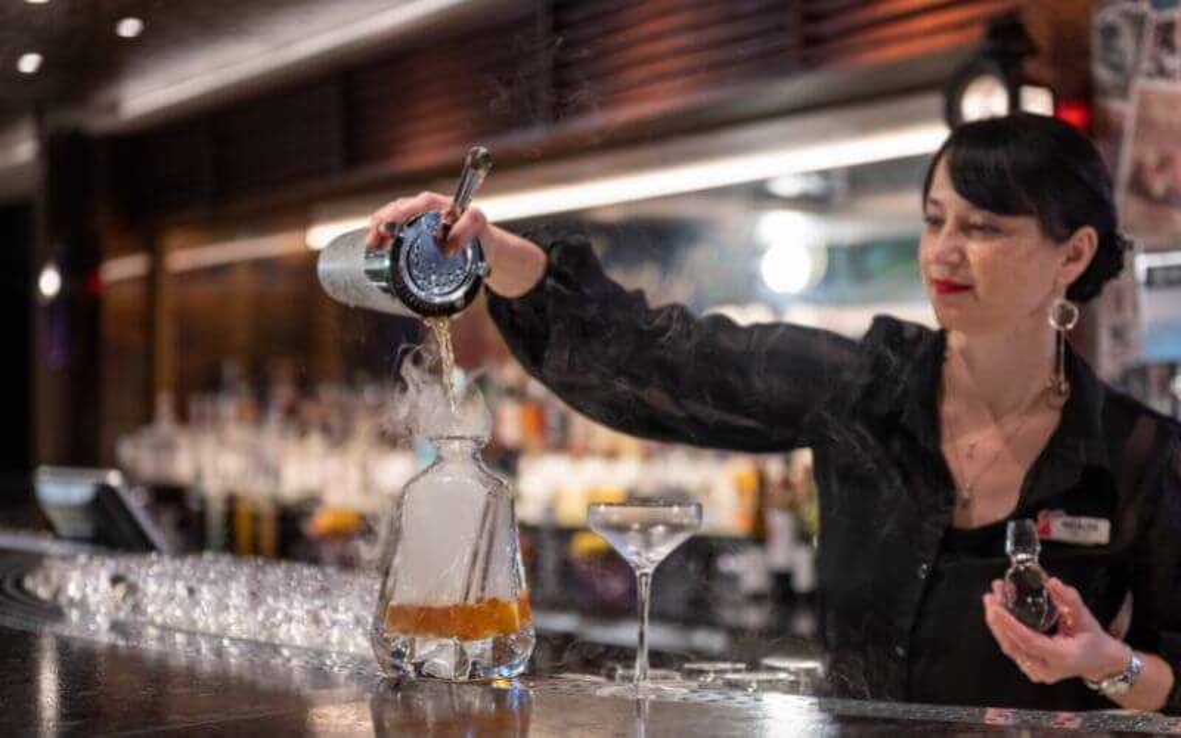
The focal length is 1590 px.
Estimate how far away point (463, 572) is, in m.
1.392
